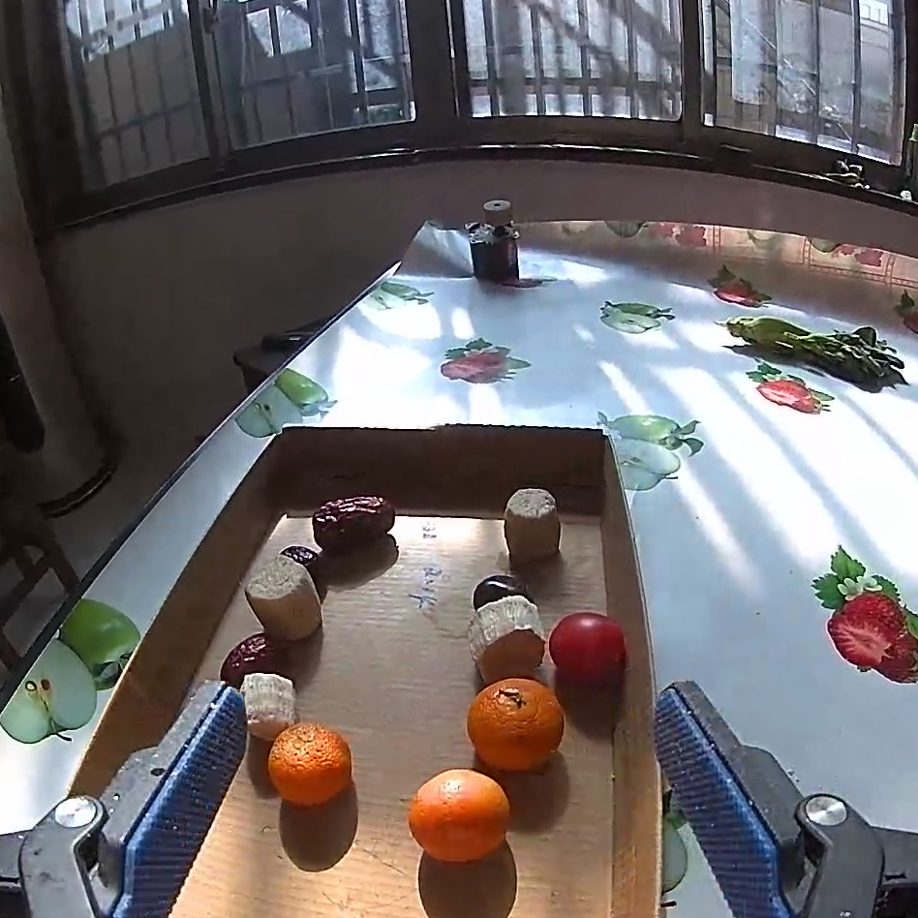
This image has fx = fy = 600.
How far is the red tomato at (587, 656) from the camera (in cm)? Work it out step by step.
Physical size ≈ 3.1 cm
Endpoints: (587, 611), (587, 687)
Size in pixels = 687 - 611 = 76 px
Distance = focal length * physical size / size in pixels = 600 * 3.1 / 76 = 24.5 cm
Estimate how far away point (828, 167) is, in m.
1.03
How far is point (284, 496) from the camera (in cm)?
35.7
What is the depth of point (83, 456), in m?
1.71
